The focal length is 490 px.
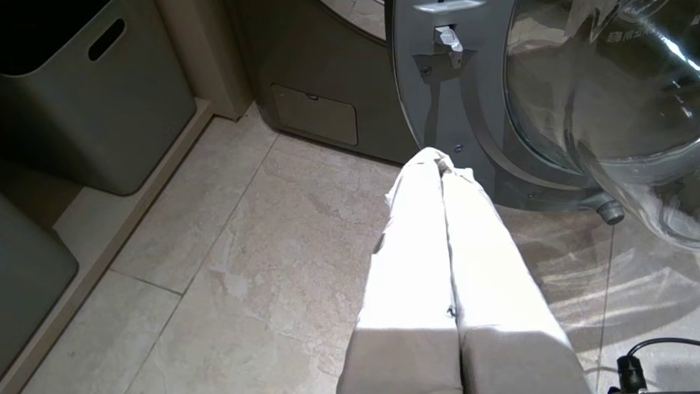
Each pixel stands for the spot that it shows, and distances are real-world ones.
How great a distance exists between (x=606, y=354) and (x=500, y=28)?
66.2cm

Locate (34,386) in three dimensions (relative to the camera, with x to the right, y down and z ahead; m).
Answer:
(-0.494, 0.298, 0.808)

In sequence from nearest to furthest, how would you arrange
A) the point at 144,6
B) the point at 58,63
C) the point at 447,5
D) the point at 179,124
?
the point at 447,5 < the point at 58,63 < the point at 144,6 < the point at 179,124

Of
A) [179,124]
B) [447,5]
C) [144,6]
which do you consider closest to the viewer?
[447,5]

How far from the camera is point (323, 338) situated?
81.3 cm

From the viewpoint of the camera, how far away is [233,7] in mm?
813

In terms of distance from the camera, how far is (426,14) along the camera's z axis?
293 millimetres

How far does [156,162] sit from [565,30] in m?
0.814

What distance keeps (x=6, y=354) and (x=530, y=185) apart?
79.0 centimetres

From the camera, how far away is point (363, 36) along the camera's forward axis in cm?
73.2

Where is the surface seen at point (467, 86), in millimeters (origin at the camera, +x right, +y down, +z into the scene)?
(84, -79, 342)

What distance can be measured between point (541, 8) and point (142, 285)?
80.9 centimetres

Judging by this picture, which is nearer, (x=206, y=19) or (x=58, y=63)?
(x=58, y=63)

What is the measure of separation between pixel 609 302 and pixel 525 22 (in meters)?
0.656

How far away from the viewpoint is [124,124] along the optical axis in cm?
83.8

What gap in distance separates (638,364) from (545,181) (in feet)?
0.890

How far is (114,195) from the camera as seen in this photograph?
94.1 cm

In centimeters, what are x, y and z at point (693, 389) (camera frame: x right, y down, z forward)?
(54.1, 30.4, 71.4)

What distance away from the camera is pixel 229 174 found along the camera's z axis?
3.308 feet

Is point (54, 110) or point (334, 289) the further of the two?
point (334, 289)

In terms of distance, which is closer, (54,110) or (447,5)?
(447,5)

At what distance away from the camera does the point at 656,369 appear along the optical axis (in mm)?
736

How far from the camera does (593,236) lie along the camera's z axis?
0.871m
